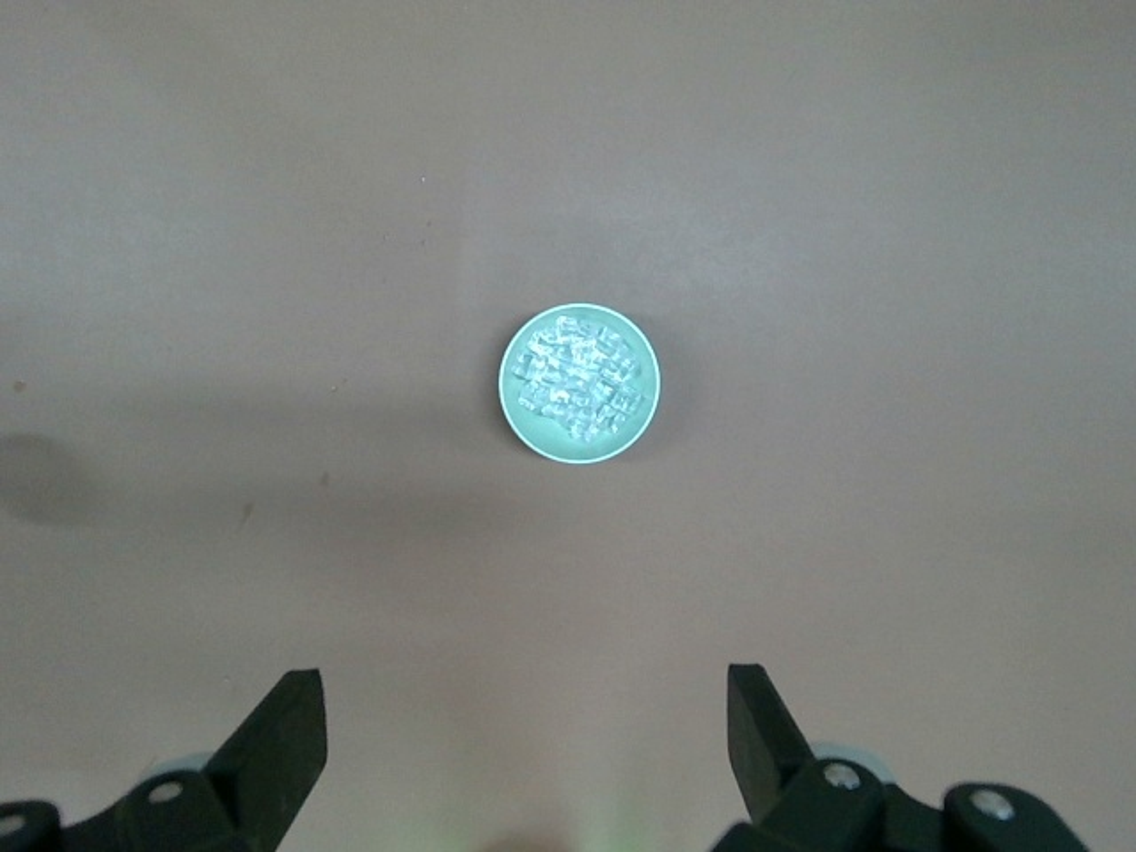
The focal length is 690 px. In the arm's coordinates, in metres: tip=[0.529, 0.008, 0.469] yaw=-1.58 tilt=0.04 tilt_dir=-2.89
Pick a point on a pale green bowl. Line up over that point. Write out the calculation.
Pale green bowl: pixel (542, 433)
Where the gripper would land: (549, 420)
Offset right in the image ≈ -0.006 m
Offset up in the image ≈ -0.010 m
Image right, in the arm's axes = (cos(yaw), sin(yaw)) = (cos(-1.58), sin(-1.58)) = (-0.009, -1.000)
Image up, in the arm's axes = (-sin(yaw), cos(yaw)) = (1.000, -0.009)
Move = offset right × image right + offset up × image up = -0.006 × (-0.009, -1.000) + (-0.010) × (1.000, -0.009) = (-0.010, 0.006) m
New position = tip + move = (0.529, 0.008) + (-0.010, 0.006) = (0.519, 0.014) m
Length of the move = √((-0.010)² + 0.006²) = 0.012 m
Lined up to begin with (within 0.02 m)? 0.012 < 0.02, so yes
